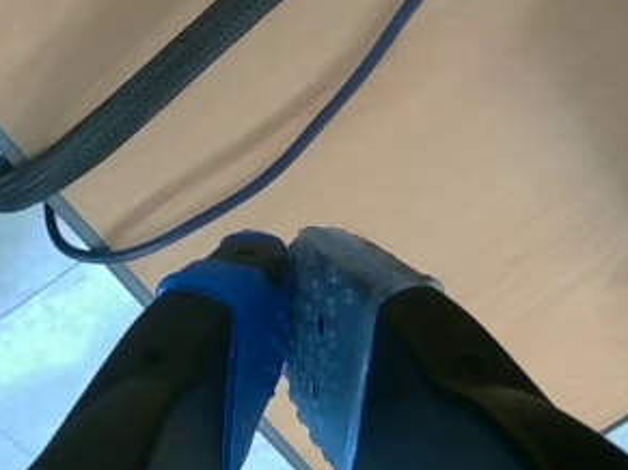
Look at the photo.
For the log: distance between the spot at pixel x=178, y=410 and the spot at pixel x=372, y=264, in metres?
~0.040 metres
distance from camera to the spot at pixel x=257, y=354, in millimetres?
~117 millimetres
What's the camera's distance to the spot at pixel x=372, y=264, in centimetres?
~11.6 centimetres
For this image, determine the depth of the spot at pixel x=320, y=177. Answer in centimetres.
~34.5 centimetres
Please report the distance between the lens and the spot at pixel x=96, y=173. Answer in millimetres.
~328 millimetres
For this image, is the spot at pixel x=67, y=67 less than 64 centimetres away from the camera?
Yes
